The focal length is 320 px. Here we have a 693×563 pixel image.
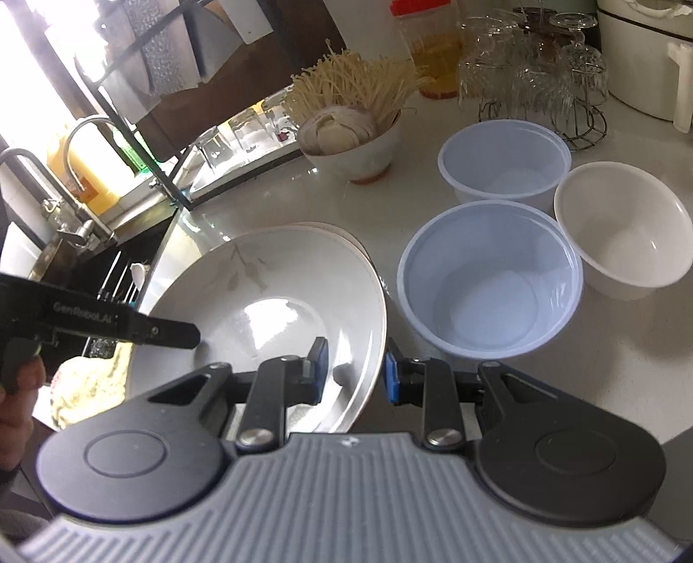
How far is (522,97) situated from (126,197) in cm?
88.9

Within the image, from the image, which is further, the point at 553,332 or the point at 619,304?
the point at 619,304

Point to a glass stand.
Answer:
[580, 135]

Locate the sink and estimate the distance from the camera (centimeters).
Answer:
(108, 254), 64.1 centimeters

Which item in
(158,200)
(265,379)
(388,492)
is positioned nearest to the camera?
(388,492)

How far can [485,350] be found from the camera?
19.5 cm

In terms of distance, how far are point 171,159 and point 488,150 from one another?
566 millimetres

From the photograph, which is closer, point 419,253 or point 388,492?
point 388,492

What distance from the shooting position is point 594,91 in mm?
309

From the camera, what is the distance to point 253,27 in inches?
12.13

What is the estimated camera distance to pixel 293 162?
45.2 cm

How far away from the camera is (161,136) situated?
1.538 ft

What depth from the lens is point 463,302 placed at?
0.222 metres

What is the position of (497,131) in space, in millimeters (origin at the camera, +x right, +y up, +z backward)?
(144, 130, -267)

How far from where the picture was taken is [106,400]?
0.984 feet

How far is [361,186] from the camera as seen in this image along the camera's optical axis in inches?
13.99

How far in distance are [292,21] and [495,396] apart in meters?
0.497

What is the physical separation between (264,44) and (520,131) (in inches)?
13.52

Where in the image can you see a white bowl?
(624, 229)

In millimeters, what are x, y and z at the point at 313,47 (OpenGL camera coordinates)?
(-53, 322, -390)
